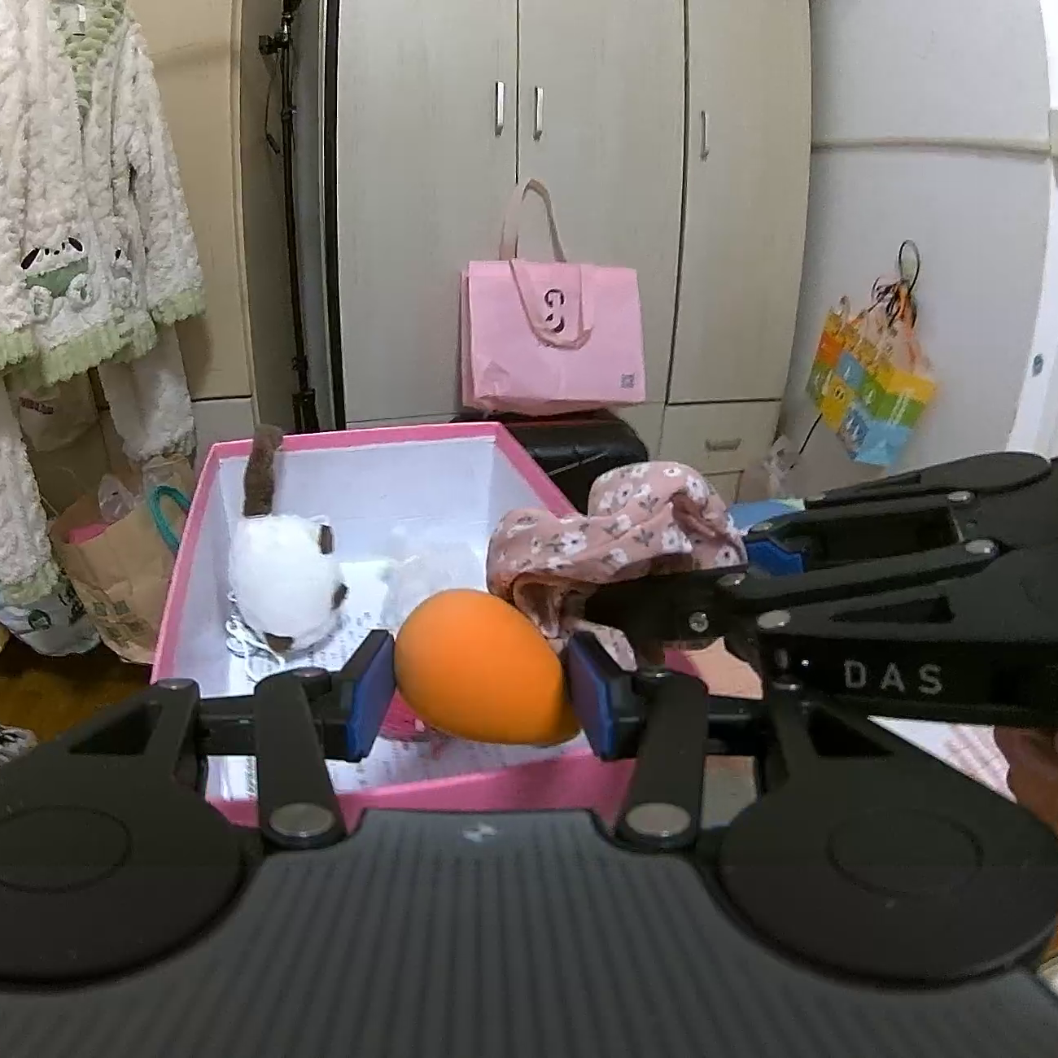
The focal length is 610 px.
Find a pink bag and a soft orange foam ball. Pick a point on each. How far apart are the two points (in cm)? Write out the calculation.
Pink bag: at (548, 336), depth ≈ 101.9 cm
Soft orange foam ball: at (480, 674), depth ≈ 13.7 cm
Offset across the image ≈ 34.9 cm
Depth offset = 101.9 - 13.7 = 88.2 cm
Total distance = √(offset across the image² + depth offset²) = √(34.9² + 88.2²) = 94.9 cm
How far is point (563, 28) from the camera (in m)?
0.856
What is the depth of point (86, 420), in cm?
110.2
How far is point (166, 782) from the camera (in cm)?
6.2
